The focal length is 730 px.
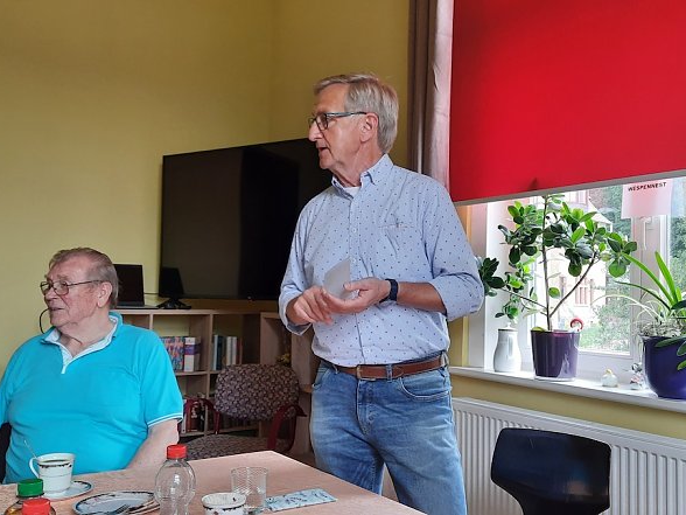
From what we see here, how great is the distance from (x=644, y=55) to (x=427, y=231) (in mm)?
1055

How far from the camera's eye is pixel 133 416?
2132mm

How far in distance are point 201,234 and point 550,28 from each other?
7.83 ft

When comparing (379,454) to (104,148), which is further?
(104,148)

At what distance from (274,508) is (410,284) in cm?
70

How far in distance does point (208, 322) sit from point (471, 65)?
2214 mm

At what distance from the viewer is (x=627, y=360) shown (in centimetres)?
269

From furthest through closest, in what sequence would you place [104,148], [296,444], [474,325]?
[104,148], [296,444], [474,325]

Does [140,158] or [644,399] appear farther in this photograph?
[140,158]

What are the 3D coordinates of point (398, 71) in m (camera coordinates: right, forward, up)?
(0.28, 3.66, 0.94)

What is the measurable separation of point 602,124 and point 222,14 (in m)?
3.16

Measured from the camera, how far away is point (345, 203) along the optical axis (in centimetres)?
213

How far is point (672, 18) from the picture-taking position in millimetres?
2324

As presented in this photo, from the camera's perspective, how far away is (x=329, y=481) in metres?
1.66

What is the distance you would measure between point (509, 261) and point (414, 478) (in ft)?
4.15

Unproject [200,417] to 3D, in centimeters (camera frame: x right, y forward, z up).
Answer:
(-83, 429, -93)

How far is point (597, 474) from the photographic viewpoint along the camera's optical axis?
1.69 m

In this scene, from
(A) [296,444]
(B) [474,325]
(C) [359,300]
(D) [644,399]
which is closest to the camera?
(C) [359,300]

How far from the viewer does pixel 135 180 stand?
15.1 ft

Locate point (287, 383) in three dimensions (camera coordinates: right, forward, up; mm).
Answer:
(-285, 3781, -652)

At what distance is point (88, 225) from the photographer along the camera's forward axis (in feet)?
14.5

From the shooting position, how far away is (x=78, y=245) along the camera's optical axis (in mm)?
4376

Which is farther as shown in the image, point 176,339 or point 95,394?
point 176,339
